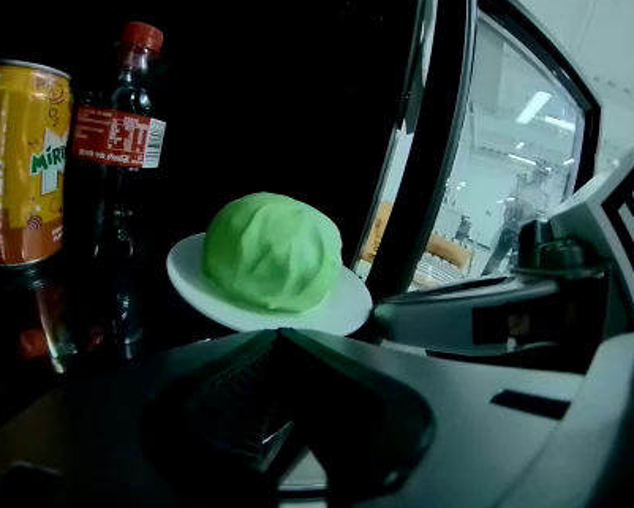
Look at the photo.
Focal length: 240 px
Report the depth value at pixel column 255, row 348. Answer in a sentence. Measured from the camera, pixel column 255, row 348 is 3.7 in away.
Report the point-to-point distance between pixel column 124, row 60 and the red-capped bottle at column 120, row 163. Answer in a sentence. The distance from pixel column 124, row 60 to the red-capped bottle at column 120, row 163 is 2.7 in.
